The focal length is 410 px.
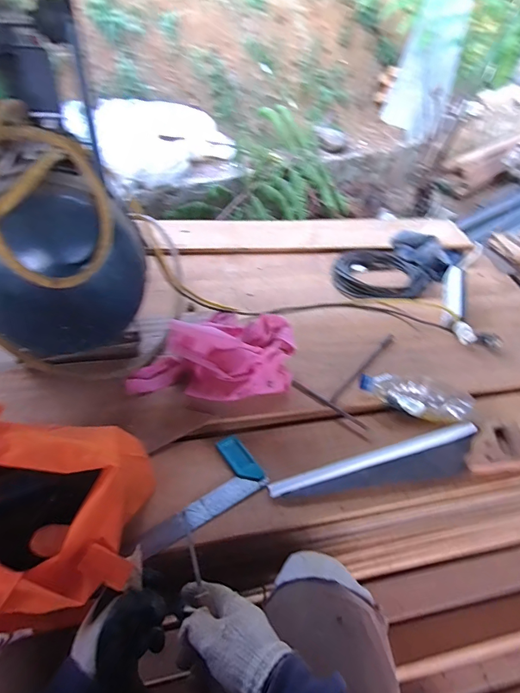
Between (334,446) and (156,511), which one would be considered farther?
(334,446)

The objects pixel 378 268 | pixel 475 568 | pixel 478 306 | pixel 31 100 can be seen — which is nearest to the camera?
pixel 31 100

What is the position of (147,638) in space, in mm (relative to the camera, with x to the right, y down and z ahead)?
(-125, 325, 453)

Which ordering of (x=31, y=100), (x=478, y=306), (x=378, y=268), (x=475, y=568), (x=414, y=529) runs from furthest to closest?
(x=378, y=268)
(x=478, y=306)
(x=475, y=568)
(x=414, y=529)
(x=31, y=100)

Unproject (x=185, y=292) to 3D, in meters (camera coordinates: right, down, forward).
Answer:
(-0.196, -0.141, 1.082)

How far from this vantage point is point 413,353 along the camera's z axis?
3.068 ft

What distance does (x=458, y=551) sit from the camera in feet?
2.762

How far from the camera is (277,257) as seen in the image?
139.9 cm

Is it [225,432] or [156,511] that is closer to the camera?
[156,511]

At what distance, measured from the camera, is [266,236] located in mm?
1455

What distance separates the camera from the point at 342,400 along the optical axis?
822 mm

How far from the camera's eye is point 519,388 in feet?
2.961

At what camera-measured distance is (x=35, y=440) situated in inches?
18.79

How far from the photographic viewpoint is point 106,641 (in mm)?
421

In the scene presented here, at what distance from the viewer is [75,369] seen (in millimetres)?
819

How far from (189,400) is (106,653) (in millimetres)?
426

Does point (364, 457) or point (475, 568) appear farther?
point (475, 568)

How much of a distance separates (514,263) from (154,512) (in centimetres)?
150.1

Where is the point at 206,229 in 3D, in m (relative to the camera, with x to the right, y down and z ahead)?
(-0.190, -0.416, 1.460)

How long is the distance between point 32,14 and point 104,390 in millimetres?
636

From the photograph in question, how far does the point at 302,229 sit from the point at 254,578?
44.70 inches

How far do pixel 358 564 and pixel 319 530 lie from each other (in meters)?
0.161

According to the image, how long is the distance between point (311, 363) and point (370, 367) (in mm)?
128
